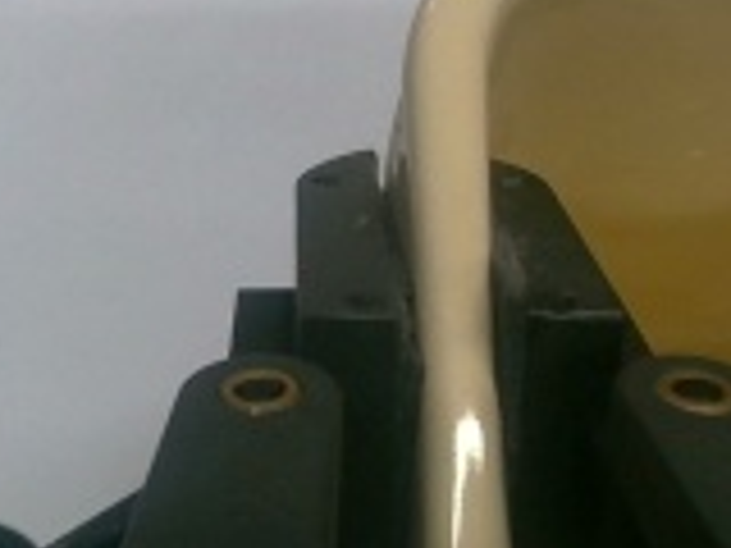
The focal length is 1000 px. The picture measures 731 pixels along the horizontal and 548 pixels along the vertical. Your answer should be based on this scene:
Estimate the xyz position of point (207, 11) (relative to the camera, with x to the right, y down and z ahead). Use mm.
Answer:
(-36, -60, 221)

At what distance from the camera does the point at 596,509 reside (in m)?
0.082

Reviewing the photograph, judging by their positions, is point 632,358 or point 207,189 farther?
point 207,189

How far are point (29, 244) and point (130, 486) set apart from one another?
5.3 centimetres

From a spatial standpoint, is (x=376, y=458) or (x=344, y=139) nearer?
(x=376, y=458)

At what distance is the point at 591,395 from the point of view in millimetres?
80

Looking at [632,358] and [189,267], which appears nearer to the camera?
[632,358]

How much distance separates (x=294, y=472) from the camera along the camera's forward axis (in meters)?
0.066

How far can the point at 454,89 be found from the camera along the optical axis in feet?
0.303

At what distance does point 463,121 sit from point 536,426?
1.13 inches

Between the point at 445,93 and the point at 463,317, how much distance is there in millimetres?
22

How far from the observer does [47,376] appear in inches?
7.28

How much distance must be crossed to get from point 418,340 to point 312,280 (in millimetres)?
10

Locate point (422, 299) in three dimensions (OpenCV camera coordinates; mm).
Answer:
(5, 2, 85)

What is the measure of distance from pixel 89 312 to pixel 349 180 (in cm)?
10.3

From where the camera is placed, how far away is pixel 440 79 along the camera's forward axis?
0.304ft

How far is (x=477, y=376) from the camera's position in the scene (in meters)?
0.081

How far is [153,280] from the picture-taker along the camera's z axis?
0.194 metres

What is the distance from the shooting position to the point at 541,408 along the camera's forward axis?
0.261 ft

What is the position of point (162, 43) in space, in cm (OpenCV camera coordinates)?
(-4.5, -5.1, 21.6)
